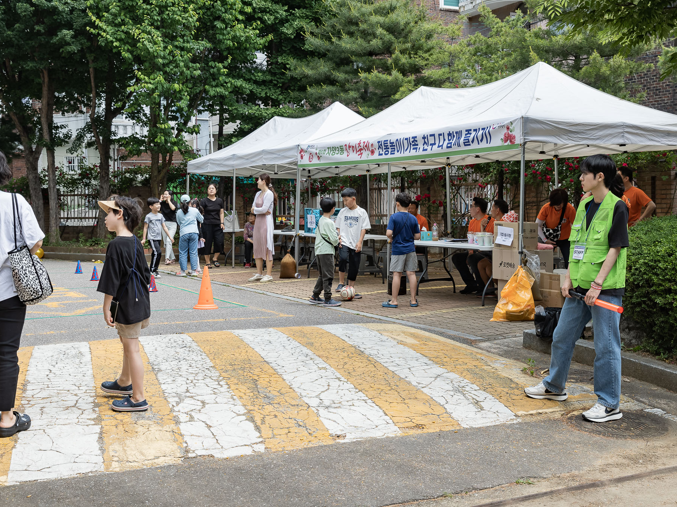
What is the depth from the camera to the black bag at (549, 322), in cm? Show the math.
Edges: (547, 307), (547, 338)
Physical size parallel to the image plane ≈ 31.0 cm
Size in the image = 338 - 307 = 31 px
Focal length ≈ 750 px
Depth = focal length * physical size / size in the image = 750 * 31.0 / 31 = 750.0 cm
